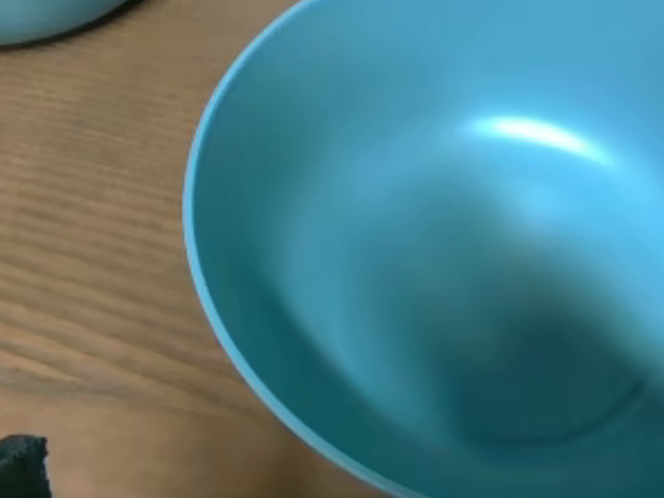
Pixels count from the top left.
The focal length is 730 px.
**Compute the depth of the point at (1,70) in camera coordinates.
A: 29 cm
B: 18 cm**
A: 29 cm

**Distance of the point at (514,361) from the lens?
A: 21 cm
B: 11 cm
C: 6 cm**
A: 21 cm

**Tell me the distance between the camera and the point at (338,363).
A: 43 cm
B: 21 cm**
B: 21 cm

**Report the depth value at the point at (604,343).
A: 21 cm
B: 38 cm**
A: 21 cm

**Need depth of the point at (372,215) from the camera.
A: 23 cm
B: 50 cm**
A: 23 cm

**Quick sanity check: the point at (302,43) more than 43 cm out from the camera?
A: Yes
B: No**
B: No

